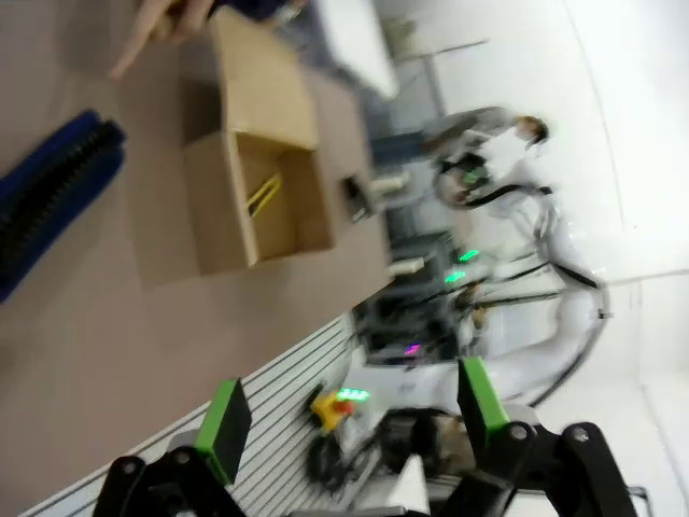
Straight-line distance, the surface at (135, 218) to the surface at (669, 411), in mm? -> About 4173 millimeters.
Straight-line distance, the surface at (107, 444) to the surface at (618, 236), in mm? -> About 4250 millimeters.
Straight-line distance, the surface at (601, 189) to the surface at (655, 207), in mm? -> About 636 millimeters.
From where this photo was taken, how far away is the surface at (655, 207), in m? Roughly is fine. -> That's 3.03 meters.
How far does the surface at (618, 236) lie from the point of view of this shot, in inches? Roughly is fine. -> 129 inches from the camera.
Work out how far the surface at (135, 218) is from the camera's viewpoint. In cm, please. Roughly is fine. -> Roughly 41 centimeters from the viewpoint.
